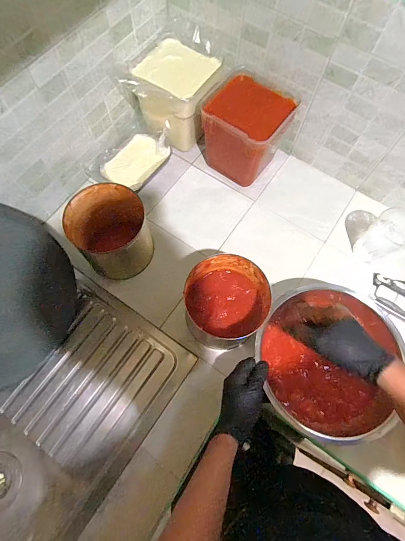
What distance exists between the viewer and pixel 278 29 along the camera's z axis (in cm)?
60.3

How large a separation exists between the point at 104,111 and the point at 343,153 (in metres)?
0.578

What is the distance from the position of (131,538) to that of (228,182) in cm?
77.4

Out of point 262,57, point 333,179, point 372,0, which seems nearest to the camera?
point 372,0

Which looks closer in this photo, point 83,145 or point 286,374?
point 286,374

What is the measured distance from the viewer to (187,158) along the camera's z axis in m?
0.822

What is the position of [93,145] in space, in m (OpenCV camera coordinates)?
(-0.262, -0.301, 0.731)

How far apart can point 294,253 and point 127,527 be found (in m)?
0.661

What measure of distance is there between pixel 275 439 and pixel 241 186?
1.901ft

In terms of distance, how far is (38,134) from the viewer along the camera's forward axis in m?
0.600

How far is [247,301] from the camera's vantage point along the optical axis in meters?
0.611

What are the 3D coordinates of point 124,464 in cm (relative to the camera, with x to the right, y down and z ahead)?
(-15.0, 37.0, 58.1)

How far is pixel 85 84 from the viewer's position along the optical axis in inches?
24.85

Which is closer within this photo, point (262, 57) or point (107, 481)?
point (107, 481)

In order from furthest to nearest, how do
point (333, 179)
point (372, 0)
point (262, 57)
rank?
point (333, 179), point (262, 57), point (372, 0)

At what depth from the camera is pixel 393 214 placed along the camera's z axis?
0.659 m

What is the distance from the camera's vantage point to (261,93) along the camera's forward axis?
2.309ft

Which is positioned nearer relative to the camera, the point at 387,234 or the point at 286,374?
the point at 286,374

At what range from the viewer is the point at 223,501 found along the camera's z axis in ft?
1.396

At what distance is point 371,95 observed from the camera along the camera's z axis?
597 mm

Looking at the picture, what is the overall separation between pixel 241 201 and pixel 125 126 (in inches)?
14.10

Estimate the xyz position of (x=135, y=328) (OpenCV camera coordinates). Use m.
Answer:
(-0.148, 0.127, 0.667)

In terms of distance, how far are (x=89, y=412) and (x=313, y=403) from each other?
438 mm
